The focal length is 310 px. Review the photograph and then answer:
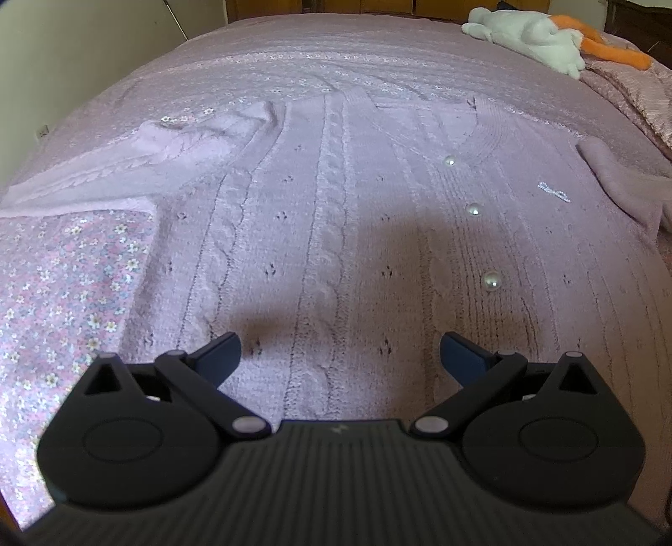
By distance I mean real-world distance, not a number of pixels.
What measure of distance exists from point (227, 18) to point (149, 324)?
3.574 m

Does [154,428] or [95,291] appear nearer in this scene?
[154,428]

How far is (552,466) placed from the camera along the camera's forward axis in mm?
39

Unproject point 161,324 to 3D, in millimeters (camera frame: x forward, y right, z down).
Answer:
(163, -108, 39)

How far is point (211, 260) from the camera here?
0.635 feet

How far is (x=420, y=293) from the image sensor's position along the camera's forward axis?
0.179 metres

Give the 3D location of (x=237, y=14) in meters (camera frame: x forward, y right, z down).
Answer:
(2.380, -1.069, -2.541)

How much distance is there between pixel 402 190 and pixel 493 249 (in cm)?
8.4

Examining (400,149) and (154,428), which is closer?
(154,428)

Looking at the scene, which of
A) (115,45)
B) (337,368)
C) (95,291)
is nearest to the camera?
(337,368)

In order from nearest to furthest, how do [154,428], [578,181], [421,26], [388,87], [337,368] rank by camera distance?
[154,428], [337,368], [578,181], [388,87], [421,26]

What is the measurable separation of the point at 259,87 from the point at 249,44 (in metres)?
0.381

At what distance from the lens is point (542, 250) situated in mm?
200

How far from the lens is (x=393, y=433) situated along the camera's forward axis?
57mm

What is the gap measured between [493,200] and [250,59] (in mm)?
538

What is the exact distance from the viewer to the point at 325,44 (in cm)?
58.4

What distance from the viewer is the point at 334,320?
0.554 feet

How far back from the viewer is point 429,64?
49.1cm

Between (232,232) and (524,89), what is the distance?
56.8 cm

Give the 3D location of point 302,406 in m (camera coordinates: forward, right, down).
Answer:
(0.139, -0.018, 0.072)

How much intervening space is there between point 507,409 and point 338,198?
0.196 meters

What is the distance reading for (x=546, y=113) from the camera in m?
0.383

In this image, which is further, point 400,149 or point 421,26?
point 421,26
